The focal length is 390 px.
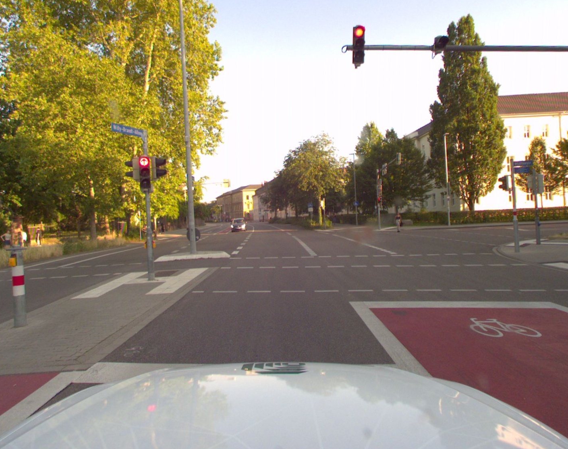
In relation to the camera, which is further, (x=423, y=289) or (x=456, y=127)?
(x=456, y=127)

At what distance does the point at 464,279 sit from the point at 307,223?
42415 mm

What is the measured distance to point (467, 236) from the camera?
23.8 m

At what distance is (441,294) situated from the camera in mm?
7712

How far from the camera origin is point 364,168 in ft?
157

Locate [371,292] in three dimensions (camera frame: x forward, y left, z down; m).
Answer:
(7.90, -1.72, 1.32)

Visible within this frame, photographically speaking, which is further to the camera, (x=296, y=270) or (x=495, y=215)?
(x=495, y=215)

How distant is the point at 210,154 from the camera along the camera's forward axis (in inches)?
1668

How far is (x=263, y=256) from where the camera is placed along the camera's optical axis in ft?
51.0

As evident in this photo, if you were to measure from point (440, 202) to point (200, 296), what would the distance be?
56984mm

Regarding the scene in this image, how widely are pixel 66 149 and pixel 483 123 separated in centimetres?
3673

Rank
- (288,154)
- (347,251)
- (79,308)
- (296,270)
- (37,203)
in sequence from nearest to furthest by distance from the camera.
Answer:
(79,308), (296,270), (347,251), (288,154), (37,203)

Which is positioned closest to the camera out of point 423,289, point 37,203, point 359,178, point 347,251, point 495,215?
point 423,289

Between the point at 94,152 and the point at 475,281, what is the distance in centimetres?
2359

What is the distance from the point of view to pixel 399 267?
11612mm

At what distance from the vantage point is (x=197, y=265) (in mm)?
13251

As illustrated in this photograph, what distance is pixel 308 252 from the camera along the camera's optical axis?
674 inches

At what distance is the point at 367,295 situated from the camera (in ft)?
24.7

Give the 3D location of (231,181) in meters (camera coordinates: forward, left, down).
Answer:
(41.63, 5.70, -4.53)

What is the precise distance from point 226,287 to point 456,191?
41253mm

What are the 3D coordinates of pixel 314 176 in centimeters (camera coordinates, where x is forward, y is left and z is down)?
(4598, -352, -557)

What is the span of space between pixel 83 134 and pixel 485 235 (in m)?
25.8

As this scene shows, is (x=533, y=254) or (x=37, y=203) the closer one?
(x=533, y=254)
